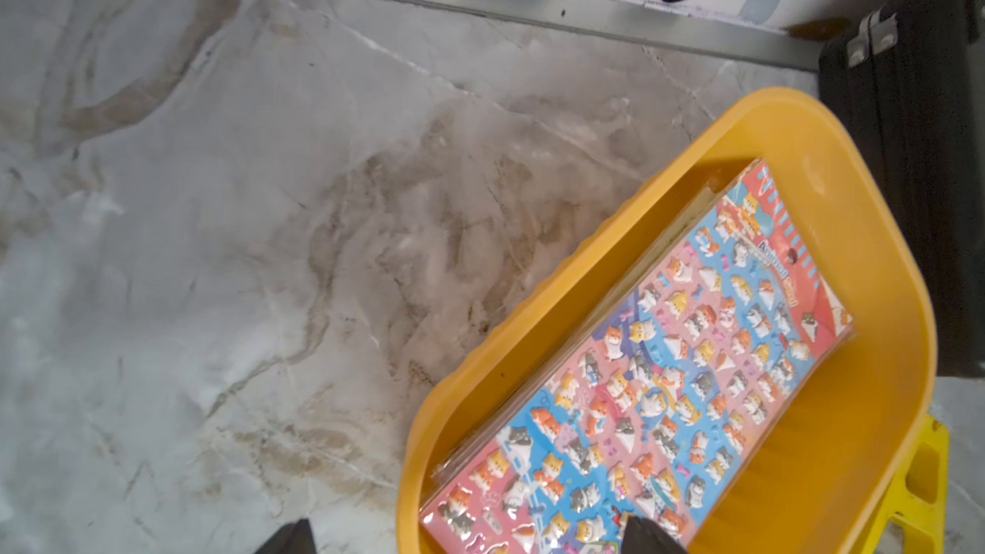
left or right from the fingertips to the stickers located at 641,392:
right
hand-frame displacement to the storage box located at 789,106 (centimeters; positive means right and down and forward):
(13.2, -9.0, 11.8)
